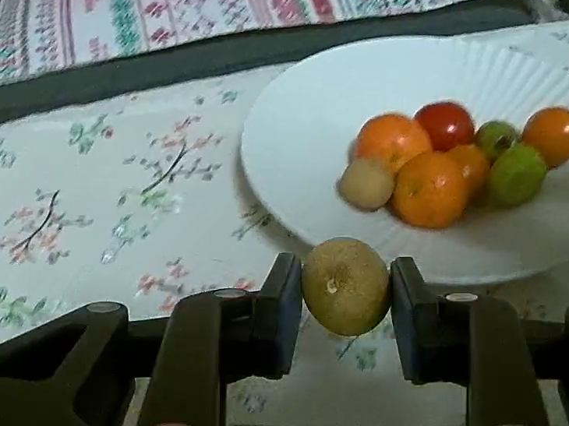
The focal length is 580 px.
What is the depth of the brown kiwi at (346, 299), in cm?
15.7
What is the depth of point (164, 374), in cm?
7.7
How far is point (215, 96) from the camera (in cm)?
38.2
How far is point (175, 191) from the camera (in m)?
0.32
